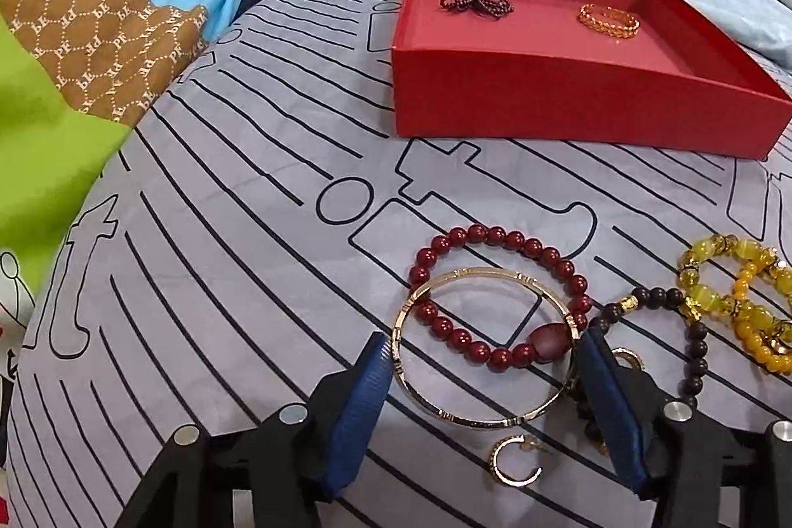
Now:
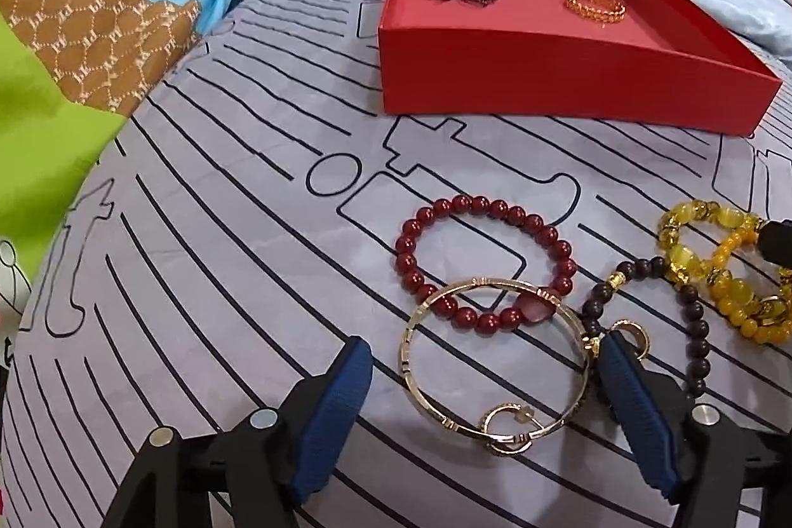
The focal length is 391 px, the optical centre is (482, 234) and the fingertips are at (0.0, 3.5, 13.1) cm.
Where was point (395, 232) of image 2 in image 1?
[409, 262]
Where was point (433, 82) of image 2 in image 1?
[447, 103]
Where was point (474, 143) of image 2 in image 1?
[489, 169]
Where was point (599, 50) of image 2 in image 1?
[616, 74]
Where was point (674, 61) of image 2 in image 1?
[690, 86]
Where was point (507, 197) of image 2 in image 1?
[523, 228]
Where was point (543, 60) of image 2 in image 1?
[559, 83]
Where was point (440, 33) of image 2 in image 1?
[454, 54]
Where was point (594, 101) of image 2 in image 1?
[610, 125]
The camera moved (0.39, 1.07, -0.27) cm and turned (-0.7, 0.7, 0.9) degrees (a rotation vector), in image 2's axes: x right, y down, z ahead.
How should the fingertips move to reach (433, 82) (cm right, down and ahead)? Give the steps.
In image 1: (447, 103)
Lens distortion: too large to triangulate
Estimated depth ≈ 17.4 cm
Right of the camera ≈ -2.3 cm
Down from the camera ≈ -7.2 cm
Offset = (right, down, depth) - fingertips = (-2.3, -7.2, 17.4) - (0.0, 3.5, 13.1) = (-2.3, -10.7, 4.3) cm
Between the fingers? no
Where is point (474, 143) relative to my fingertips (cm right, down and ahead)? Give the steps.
In image 1: (489, 169)
Lens distortion: small
Corrected for the turn = (489, 169) rotated by (0.7, -0.7, -0.9) degrees = (483, 164)
Disparity in y = 164 - 143 = 21 px
Pixels from centre = 164 - 234 = -70 px
Depth = (focal length * move down - pixels from centre * move ahead) / disparity = (391 * 1.07 - (-70) * (-0.27)) / 21 = (418.37 - 18.9) / 21 = 399.47 / 21 = 19.0 cm
Right of the camera = (x - centre x) * depth / focal length = (474 - 482) * 19.0 / 391 = -0.4 cm
Down from the camera = (y - centre y) * depth / focal length = (143 - 234) * 19.0 / 391 = -4.4 cm
Offset = (right, down, depth) - fingertips = (-0.4, -4.4, 19.0) - (0.0, 3.5, 13.1) = (-0.4, -7.9, 5.9) cm
Between the fingers? no
